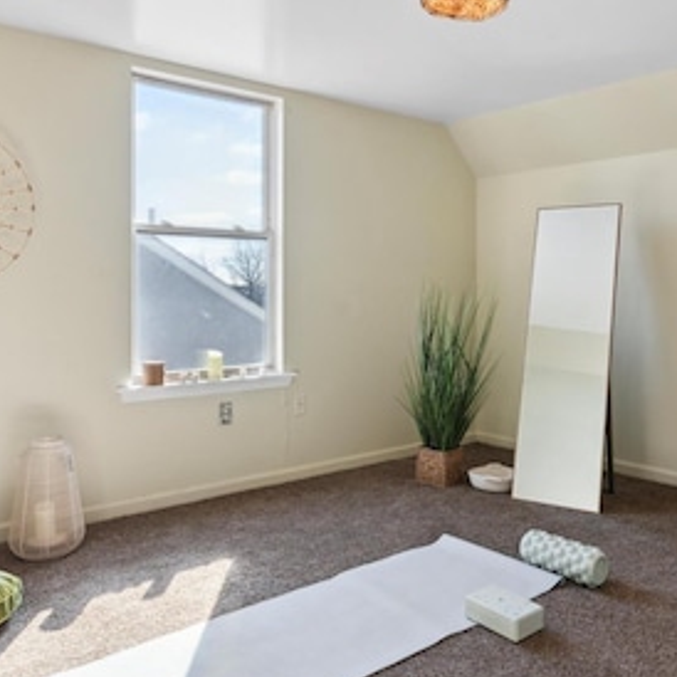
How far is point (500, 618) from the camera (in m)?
2.35
